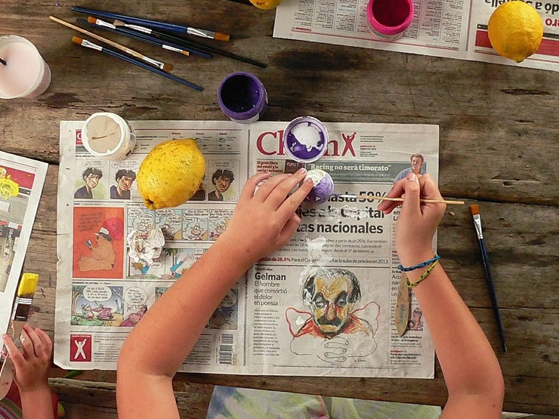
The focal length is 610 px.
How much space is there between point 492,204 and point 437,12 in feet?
1.33

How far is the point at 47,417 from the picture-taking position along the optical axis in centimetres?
125

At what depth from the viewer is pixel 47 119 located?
1260mm

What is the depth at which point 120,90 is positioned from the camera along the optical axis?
1.25m

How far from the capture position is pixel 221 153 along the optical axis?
1229 mm

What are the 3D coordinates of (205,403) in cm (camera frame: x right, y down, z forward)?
(-15, 40, 128)

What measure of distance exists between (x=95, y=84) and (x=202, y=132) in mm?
247

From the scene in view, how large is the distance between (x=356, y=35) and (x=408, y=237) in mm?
421

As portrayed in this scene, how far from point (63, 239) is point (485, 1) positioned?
38.9 inches

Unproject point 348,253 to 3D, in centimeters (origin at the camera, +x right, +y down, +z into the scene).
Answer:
(14, 9, 122)

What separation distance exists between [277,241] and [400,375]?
363 millimetres

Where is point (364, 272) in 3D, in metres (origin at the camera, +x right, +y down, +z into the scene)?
(0.17, 0.13, 1.22)

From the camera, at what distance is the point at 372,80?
1.21m

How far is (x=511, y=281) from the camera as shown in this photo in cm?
121

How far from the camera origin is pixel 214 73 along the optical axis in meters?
1.23

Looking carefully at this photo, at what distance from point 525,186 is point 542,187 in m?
0.03

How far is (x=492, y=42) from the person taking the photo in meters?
1.15

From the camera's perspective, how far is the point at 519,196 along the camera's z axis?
120cm
